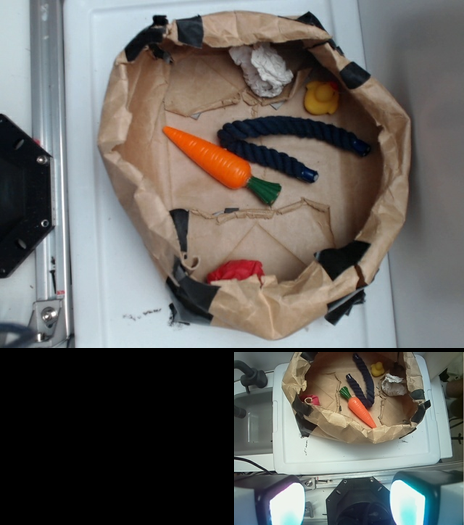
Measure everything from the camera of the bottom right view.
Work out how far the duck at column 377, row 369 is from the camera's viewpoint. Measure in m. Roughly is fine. About 0.28 m.
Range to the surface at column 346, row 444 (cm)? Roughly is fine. About 29 cm.
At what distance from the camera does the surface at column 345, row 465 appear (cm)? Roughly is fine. About 28 cm.
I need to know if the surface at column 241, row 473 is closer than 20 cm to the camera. No.
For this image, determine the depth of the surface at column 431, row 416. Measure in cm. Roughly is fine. About 29 cm.
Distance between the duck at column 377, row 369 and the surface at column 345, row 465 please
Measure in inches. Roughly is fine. About 10 in.
